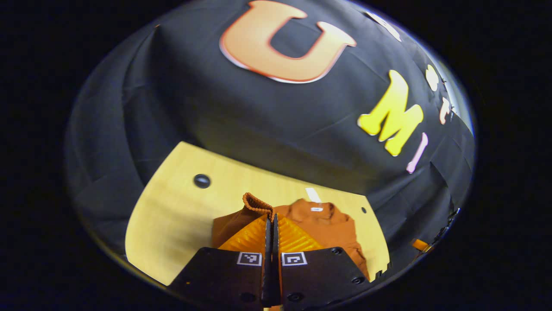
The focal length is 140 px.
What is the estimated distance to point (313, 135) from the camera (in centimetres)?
36.4

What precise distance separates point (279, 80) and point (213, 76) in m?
0.145

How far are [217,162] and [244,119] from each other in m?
0.205

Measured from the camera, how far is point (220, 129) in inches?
13.82

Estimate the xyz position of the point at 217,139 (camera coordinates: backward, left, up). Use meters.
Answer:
(-0.385, 0.171, 0.062)

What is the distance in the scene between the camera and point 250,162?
46.8 cm

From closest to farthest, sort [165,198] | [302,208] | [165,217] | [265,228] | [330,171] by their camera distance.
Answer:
[265,228] < [165,217] < [165,198] < [302,208] < [330,171]

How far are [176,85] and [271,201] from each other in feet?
1.508

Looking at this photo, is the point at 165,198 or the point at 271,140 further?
the point at 271,140

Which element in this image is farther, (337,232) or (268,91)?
(337,232)

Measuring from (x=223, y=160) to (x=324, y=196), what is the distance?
431 mm

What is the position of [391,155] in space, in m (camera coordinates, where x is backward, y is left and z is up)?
(-0.436, -0.503, 0.014)

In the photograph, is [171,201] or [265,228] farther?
[171,201]

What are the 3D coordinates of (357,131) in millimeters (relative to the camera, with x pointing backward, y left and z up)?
(-358, -250, 93)

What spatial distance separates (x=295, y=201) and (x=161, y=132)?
1.757 feet

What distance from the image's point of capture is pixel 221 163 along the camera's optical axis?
437mm

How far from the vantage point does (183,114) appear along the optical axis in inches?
12.06

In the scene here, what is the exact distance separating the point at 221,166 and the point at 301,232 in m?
0.387

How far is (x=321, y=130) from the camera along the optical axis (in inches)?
13.83

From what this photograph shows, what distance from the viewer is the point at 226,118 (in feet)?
1.045

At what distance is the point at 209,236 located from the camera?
0.769 ft

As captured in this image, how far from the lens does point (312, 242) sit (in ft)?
0.267

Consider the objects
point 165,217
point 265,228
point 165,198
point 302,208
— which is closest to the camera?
point 265,228
